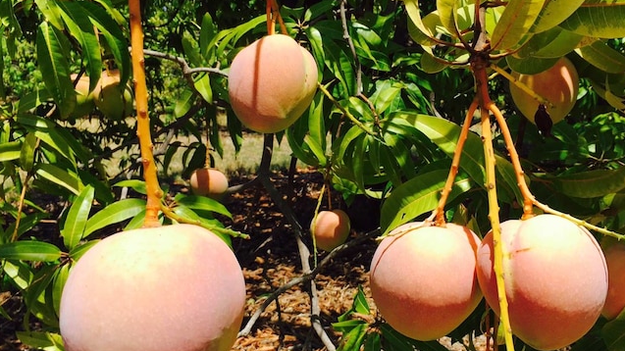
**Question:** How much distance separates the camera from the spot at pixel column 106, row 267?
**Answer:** The spot at pixel column 106, row 267 sits about 61.1 cm away.

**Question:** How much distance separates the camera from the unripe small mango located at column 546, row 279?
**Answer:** The unripe small mango located at column 546, row 279 sits about 67.8 cm away.

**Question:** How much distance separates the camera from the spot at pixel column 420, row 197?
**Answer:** The spot at pixel column 420, row 197 sits about 94.8 cm away.

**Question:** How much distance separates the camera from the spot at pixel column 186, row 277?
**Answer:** The spot at pixel column 186, row 277 sits about 61.5 cm away.

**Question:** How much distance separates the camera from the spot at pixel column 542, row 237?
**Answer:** The spot at pixel column 542, row 237 sits about 68.0 cm away.

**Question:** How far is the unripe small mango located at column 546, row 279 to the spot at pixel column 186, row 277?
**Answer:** Best guess: 28.1 cm.

